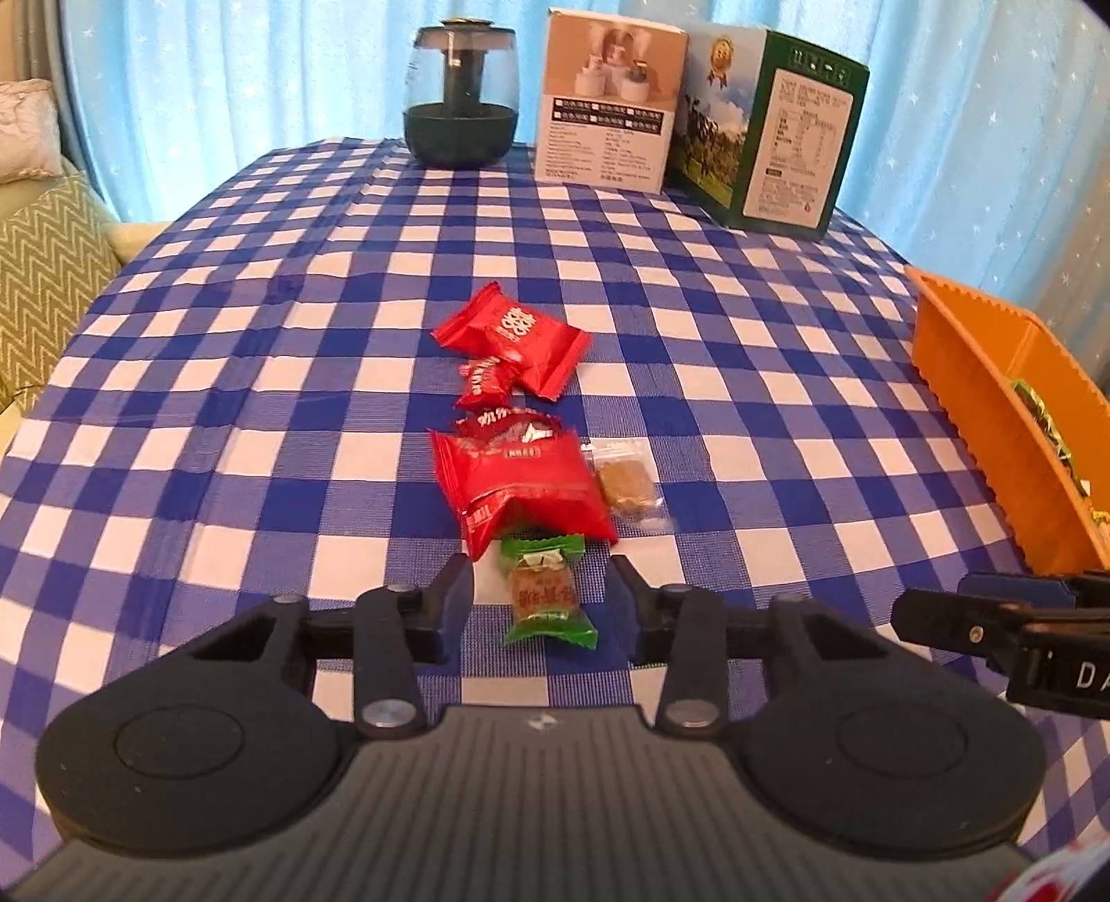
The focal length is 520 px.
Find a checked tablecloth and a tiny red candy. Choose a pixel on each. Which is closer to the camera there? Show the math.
Checked tablecloth: at (278, 347), depth ~ 25.9 cm
Tiny red candy: at (484, 380), depth ~ 23.0 cm
Compare the depths: 23.0 < 25.9
Closer: tiny red candy
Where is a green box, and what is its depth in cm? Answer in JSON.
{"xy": [778, 129], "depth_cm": 37.0}
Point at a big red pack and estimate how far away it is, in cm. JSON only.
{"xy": [519, 481], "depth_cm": 17.6}
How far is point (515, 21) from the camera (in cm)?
59.4
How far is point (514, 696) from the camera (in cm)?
15.3
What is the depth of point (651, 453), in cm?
23.3
